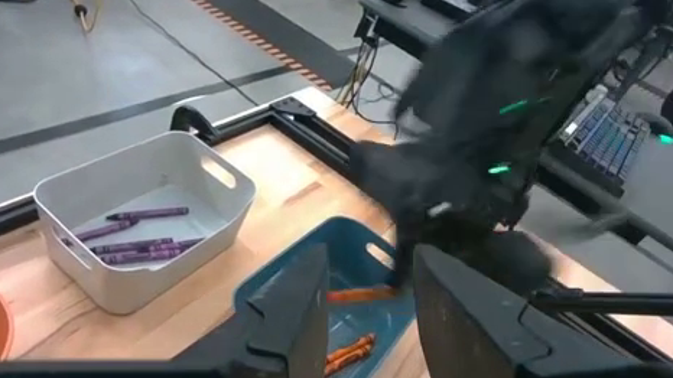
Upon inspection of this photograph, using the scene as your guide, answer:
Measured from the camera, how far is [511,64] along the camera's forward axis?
258mm

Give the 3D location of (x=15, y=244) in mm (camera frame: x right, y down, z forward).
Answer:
(-329, 57, 471)

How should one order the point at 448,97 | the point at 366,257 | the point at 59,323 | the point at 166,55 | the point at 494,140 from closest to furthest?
the point at 448,97, the point at 494,140, the point at 59,323, the point at 366,257, the point at 166,55

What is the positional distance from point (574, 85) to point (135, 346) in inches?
16.69

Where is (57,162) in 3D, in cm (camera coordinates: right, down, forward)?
(-102.8, -9.8, 169.4)

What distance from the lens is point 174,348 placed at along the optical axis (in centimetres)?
44.7

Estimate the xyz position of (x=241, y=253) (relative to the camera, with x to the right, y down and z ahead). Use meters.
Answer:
(-0.114, 0.078, 0.564)

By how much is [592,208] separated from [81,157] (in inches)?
66.88

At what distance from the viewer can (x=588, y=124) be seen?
1.006 metres

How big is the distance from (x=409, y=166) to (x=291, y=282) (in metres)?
0.234

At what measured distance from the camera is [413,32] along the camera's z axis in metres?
0.969

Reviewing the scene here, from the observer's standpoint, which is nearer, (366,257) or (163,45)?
(366,257)

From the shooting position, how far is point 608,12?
0.934 feet

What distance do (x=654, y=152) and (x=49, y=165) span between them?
188.5cm

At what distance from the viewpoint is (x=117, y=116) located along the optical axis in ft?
6.576

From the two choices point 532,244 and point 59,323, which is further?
point 59,323

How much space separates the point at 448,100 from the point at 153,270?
31.1 cm

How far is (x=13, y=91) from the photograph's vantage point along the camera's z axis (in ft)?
6.255

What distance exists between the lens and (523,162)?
33.2 centimetres

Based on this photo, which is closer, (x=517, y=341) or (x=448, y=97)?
(x=517, y=341)

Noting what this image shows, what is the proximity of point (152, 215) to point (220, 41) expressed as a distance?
2.510 meters

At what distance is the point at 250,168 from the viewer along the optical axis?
2.257 ft

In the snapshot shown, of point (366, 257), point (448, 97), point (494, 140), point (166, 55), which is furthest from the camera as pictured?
point (166, 55)
